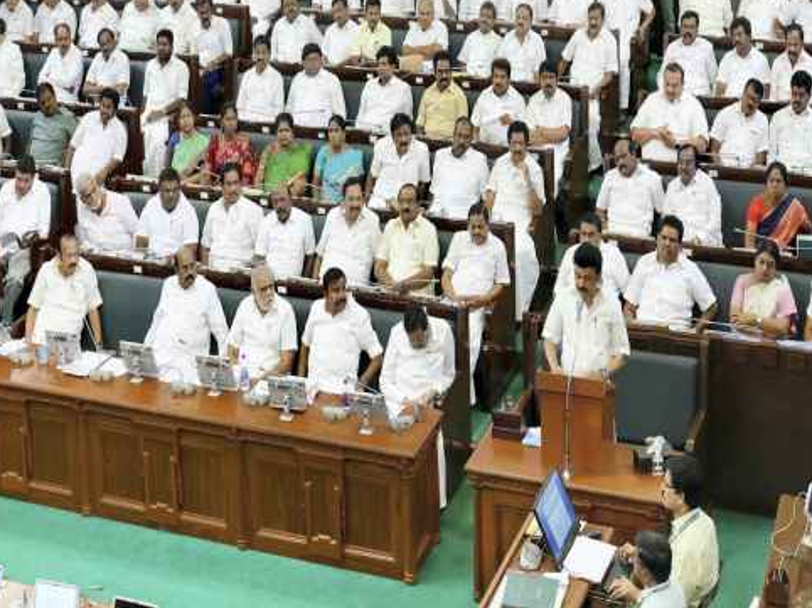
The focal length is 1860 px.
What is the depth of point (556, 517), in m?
7.535
